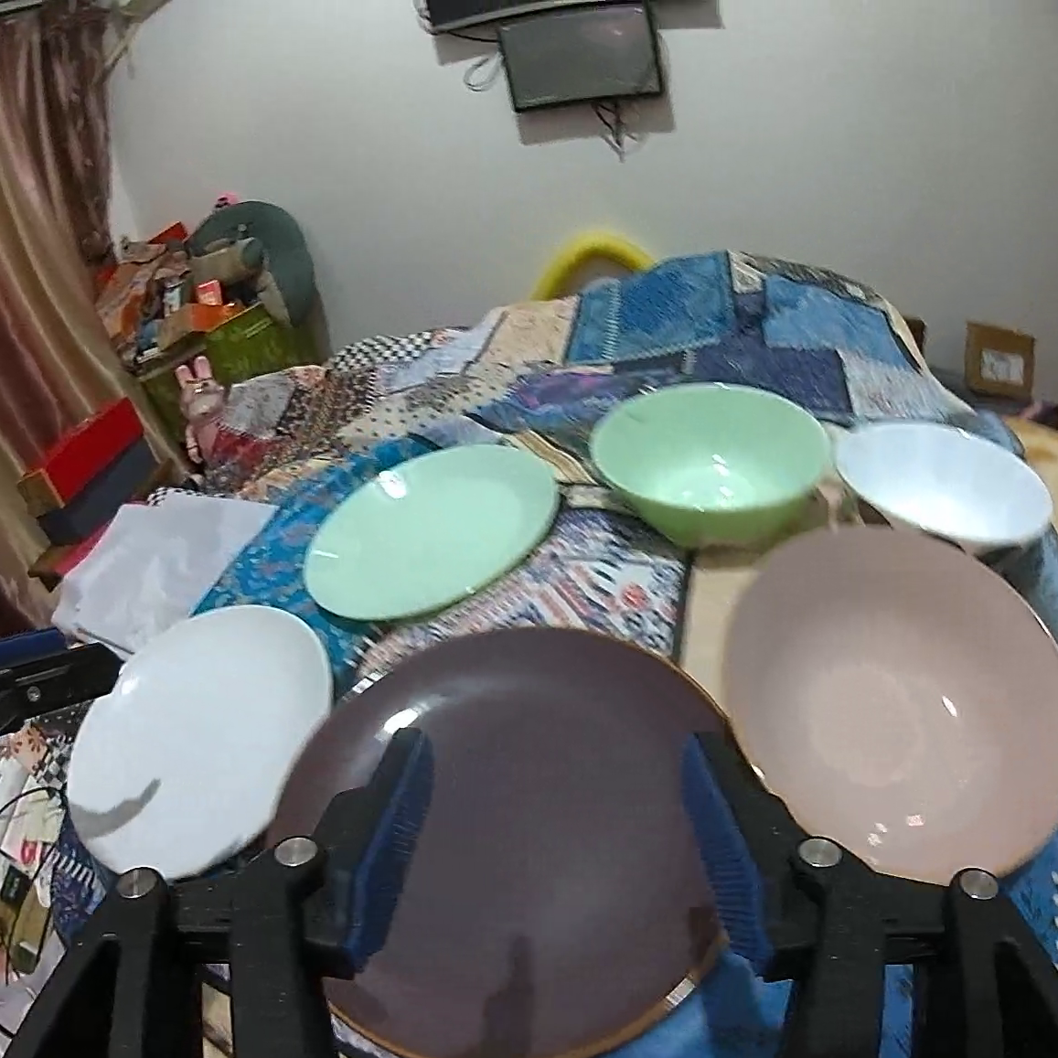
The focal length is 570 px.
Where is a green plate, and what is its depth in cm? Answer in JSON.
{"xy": [432, 531], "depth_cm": 39.4}
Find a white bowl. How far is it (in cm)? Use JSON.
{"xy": [945, 486], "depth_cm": 31.2}
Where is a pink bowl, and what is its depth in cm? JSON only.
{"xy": [903, 696], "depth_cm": 22.0}
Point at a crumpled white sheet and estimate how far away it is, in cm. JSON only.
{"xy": [158, 559], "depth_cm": 69.2}
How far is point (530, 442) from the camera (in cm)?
44.1
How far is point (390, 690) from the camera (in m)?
0.26
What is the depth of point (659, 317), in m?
0.73
